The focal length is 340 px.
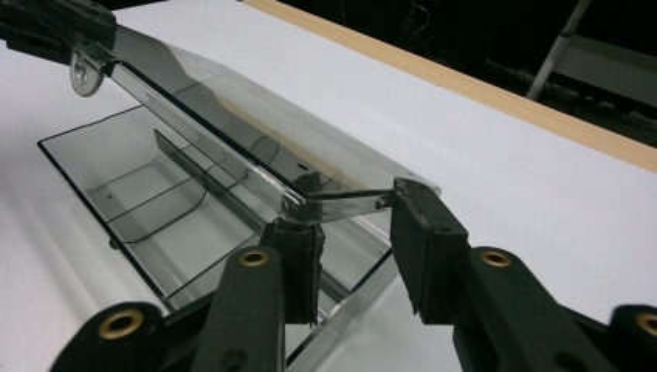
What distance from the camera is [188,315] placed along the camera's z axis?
0.061m

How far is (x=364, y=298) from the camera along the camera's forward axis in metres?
0.158

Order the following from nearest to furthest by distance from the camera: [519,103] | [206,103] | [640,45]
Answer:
[206,103]
[519,103]
[640,45]

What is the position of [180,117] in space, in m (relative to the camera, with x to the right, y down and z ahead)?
(-0.054, -0.025, 0.122)

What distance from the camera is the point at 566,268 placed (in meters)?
0.202

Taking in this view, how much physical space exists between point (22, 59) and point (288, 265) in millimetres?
421

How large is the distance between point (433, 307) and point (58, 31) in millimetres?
204

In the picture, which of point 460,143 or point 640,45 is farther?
point 640,45

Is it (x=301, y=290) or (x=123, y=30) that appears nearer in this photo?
(x=301, y=290)

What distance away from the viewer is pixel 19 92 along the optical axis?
296 millimetres

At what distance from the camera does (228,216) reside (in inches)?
8.27

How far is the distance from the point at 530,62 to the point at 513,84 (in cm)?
13.4

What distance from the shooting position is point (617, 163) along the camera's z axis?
0.278 m

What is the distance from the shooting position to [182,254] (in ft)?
0.622

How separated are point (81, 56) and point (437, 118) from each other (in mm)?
266

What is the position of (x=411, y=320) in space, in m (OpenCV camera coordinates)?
(0.043, 0.069, 0.173)

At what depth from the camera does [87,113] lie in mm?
281

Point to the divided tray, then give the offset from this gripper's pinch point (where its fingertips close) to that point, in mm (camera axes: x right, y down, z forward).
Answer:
[132, 177], offset (-143, -12, 117)
